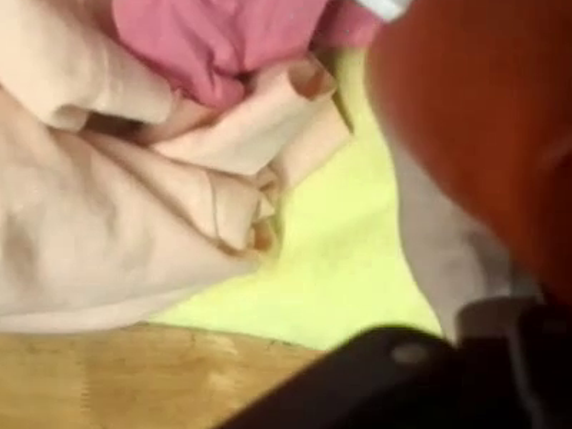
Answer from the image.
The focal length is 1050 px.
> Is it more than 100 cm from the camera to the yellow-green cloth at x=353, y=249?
no
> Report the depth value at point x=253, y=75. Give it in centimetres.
32.6 cm
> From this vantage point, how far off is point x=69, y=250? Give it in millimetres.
318 mm
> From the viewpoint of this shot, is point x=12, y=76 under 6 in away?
no
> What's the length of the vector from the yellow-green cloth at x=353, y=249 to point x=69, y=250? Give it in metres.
0.111 m
